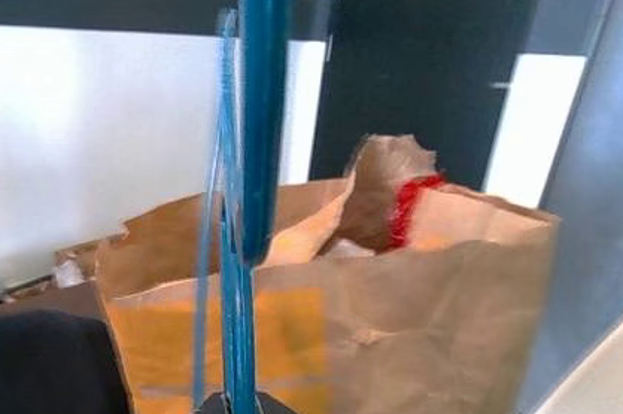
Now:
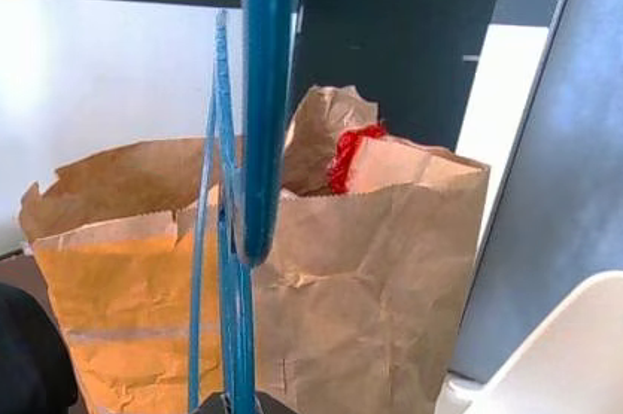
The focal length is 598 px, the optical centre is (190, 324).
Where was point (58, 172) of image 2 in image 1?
[126, 224]
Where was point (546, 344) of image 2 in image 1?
[591, 380]
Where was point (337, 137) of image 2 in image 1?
[396, 187]
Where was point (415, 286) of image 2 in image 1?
[483, 341]
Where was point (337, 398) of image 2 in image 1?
out of view
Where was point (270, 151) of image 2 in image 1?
on the gripper
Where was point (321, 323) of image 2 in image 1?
[391, 380]
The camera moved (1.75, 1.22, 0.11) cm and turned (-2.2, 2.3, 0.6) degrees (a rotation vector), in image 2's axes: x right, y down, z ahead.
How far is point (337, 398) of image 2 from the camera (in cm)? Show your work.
Match in image 1: out of view, so can't triangulate
Depth ≈ 24.3 cm
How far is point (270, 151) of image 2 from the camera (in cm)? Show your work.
Match in image 1: it moves with the camera, so can't triangulate
Depth ≈ 7.2 cm
